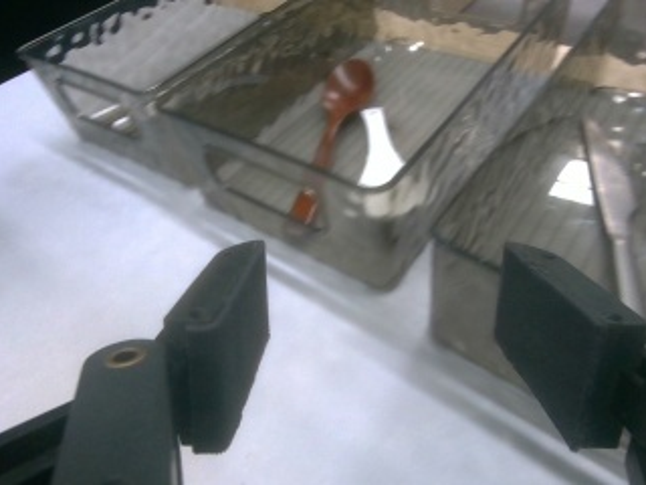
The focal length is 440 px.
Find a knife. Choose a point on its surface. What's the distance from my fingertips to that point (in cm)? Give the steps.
Where the fingertips would meet: pixel (377, 268), depth ≈ 11.2 cm
Knife: pixel (612, 182), depth ≈ 25.9 cm
Ahead = object depth - fingertip depth = 25.9 - 11.2 = 14.7 cm
Right of the fingertips ≈ 15.2 cm
Down from the fingertips ≈ -4.2 cm
Total distance = √(ahead² + right² + down²) = √(14.7² + 15.2² + (-4.2)²) = 21.6 cm
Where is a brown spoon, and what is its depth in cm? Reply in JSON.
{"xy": [350, 85], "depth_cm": 33.7}
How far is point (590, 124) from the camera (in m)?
0.298
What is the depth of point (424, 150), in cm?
19.2
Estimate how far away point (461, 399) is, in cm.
19.6
